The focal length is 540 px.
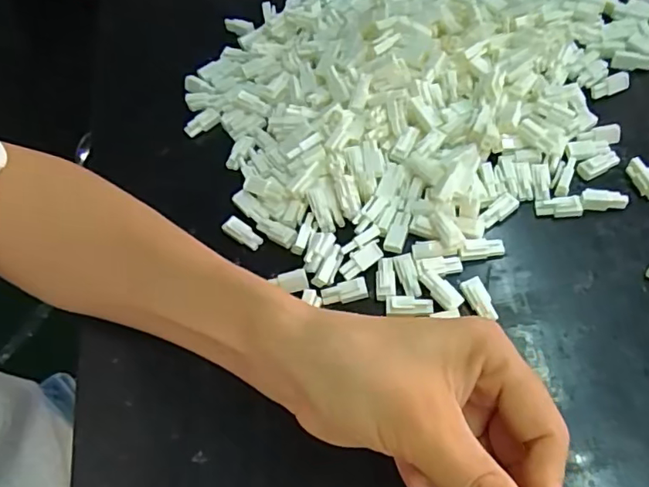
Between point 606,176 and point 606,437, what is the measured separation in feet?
0.512

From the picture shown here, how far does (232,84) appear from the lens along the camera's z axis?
39.0 centimetres

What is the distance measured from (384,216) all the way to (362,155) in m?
0.047

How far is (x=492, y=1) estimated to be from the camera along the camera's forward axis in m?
0.388

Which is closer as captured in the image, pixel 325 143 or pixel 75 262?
pixel 75 262

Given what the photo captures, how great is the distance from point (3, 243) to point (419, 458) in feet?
0.777

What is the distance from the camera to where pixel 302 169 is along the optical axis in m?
0.327

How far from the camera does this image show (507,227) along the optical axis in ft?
1.005

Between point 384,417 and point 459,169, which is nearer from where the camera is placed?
point 384,417

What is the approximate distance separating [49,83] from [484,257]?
1.262 meters

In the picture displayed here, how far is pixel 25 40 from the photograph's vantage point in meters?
1.187

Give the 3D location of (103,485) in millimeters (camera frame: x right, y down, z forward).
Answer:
(-103, 113, 260)

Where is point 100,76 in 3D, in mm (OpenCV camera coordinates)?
(-485, -363, 1216)

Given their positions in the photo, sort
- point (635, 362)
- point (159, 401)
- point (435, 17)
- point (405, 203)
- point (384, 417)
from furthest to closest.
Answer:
1. point (435, 17)
2. point (405, 203)
3. point (159, 401)
4. point (635, 362)
5. point (384, 417)

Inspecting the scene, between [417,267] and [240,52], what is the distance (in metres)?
0.224

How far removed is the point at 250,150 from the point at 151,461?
0.191 meters

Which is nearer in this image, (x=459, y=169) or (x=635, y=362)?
(x=635, y=362)

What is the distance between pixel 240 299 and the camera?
23.2cm

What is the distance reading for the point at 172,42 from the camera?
1.041 meters

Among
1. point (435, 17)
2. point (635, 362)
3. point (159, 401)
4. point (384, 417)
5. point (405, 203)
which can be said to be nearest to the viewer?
point (384, 417)

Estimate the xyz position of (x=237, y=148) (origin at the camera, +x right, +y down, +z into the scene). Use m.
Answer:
(-0.056, -0.062, 0.356)

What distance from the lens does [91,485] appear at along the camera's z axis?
0.854 feet

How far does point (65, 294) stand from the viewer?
28.6 centimetres
